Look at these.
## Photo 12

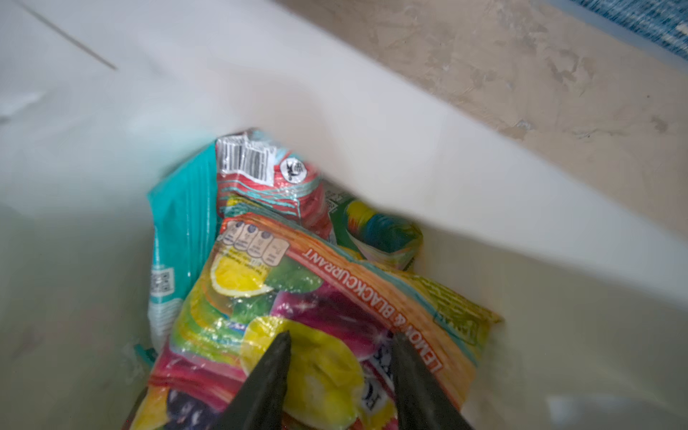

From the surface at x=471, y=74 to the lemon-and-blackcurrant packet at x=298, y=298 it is 31.8cm.
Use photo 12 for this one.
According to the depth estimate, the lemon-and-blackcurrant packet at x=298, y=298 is 9.9cm from the camera.
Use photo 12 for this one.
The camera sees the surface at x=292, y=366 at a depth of 9.2cm.
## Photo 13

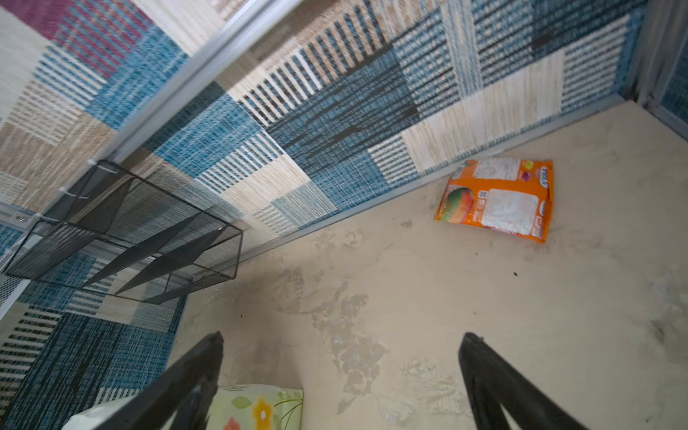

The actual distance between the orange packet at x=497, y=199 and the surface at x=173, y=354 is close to 86.8cm.
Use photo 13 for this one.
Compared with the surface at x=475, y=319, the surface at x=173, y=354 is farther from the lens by 34.1cm.
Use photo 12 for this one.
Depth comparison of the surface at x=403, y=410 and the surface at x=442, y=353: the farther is the surface at x=442, y=353.
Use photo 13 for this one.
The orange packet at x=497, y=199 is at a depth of 37.1cm.
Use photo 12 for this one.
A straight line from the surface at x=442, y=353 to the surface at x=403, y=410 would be 3.2cm long.
